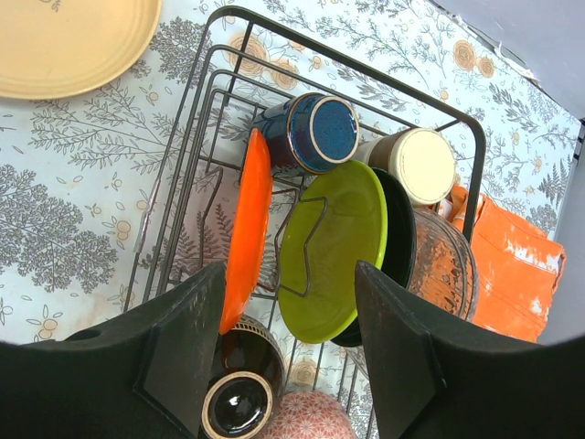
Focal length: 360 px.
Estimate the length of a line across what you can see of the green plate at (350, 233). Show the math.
Physical size ≈ 14.2 cm
Edge pixels: (291, 331), (370, 170)
Apparent size = √((370 - 291)² + (331 - 170)²) = 179 px
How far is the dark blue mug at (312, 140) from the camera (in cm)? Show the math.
Physical size ≈ 6.1 cm
Edge pixels: (295, 98), (325, 172)
Apparent size = √((325 - 295)² + (172 - 98)²) = 80 px
Distance from the camera = focal length × physical size / apparent size = 360 × 6.1 / 80 = 27.4 cm
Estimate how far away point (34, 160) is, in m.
0.283
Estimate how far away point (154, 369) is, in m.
0.075
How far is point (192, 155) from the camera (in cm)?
32.4
